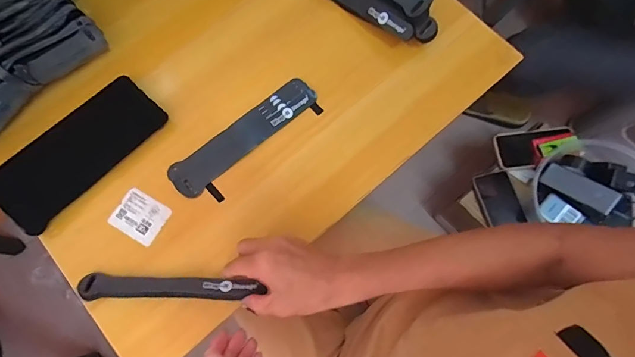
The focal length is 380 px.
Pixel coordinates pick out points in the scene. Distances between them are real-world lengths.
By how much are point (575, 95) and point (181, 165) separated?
862 millimetres

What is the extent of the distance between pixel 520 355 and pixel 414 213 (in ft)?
2.342

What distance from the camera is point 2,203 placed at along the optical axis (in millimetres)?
405

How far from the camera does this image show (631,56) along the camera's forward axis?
69.1cm

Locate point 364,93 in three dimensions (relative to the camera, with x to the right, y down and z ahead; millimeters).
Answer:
(58, -106, 471)

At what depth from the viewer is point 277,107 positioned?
0.467 metres

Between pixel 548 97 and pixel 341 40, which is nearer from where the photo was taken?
pixel 341 40

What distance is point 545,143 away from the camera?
783 millimetres

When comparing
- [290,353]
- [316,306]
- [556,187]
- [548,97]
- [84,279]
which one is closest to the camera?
[316,306]

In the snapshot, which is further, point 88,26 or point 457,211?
point 457,211

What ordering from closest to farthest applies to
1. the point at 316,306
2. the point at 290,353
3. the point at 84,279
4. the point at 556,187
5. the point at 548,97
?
the point at 316,306, the point at 84,279, the point at 290,353, the point at 556,187, the point at 548,97

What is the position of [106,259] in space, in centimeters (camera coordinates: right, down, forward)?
(-23.3, 9.0, 40.5)

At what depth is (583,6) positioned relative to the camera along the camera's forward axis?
94.1 cm

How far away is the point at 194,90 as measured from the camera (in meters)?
0.484

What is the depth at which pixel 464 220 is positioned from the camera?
0.793m

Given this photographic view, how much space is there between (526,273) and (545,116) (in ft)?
2.635

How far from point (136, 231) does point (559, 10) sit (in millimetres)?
1132

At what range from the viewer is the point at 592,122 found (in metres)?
0.924

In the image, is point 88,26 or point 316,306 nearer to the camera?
point 316,306

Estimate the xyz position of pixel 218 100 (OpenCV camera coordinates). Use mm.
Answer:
(-126, -99, 476)

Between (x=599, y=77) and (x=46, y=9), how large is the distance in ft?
3.038

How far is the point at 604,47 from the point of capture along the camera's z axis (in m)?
0.719

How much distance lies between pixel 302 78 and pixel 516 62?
0.281 meters
